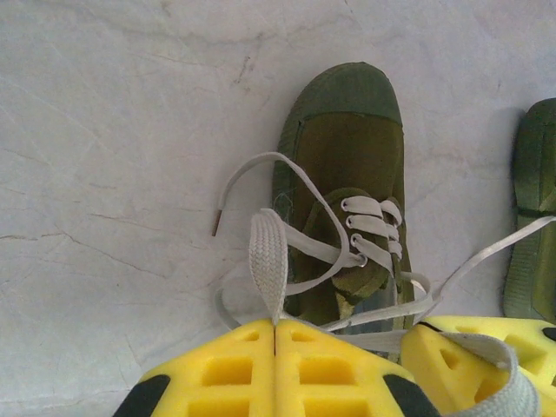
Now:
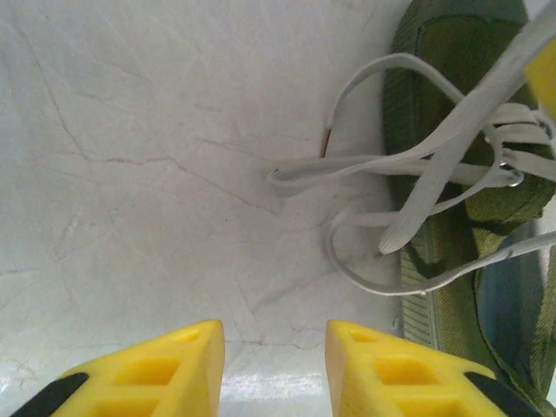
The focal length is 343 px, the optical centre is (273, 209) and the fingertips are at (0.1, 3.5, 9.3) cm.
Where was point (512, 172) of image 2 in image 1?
[360, 255]
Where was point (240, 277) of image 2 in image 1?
[129, 334]
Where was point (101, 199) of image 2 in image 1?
out of view
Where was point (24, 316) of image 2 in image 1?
out of view
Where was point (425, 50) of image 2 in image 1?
[303, 143]
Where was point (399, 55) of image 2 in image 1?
[277, 154]
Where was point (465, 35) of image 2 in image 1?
[340, 129]
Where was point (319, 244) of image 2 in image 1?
[207, 301]
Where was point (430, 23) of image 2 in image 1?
[309, 118]
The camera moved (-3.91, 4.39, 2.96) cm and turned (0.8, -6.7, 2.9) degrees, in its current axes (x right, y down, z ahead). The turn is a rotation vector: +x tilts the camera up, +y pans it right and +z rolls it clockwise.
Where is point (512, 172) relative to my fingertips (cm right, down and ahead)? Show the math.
Match in image 1: (360, 255)
Lens distortion: small
Without the rotation = (360, 255) rotated by (-0.8, 6.7, -2.9) degrees = (407, 256)
Disparity in x = 407 - 512 = -105 px
Pixels from centre = 407 - 273 = 134 px
Depth = (focal length * move right - pixels from centre * move ahead) / disparity = (343 * (-3.91) - 134 * 2.96) / (-105) = (-1341.13 - 396.64) / (-105) = -1737.77 / (-105) = 16.6 cm
Right of the camera: about 11.8 cm
Down from the camera: about -1.8 cm
From the fingertips = (right, down, depth) - fingertips = (11.8, -1.8, 16.6) - (0.1, 3.5, 9.3) = (11.7, -5.3, 7.3) cm
Would closing now pinch that exact spot? no
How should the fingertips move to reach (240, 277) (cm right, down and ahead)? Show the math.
Match in image 1: (129, 334)
Lens distortion: small
Without the rotation = (129, 334) rotated by (-0.8, 6.7, -2.9) degrees = (180, 340)
Disparity in y = 340 - 277 = 63 px
Pixels from centre = 340 - 209 = 131 px
Depth = (focal length * move down - pixels from centre * move ahead) / disparity = (343 * 4.39 - 131 * 2.96) / 63 = (1505.77 - 387.76) / 63 = 1118.01 / 63 = 17.7 cm
Right of the camera = (x - centre x) * depth / focal length = (240 - 273) * 17.7 / 343 = -1.7 cm
Down from the camera = (y - centre y) * depth / focal length = (277 - 209) * 17.7 / 343 = 3.5 cm
From the fingertips = (right, down, depth) - fingertips = (-1.7, 3.5, 17.7) - (0.1, 3.5, 9.3) = (-1.8, 0.0, 8.4) cm
Would closing now pinch that exact spot? no
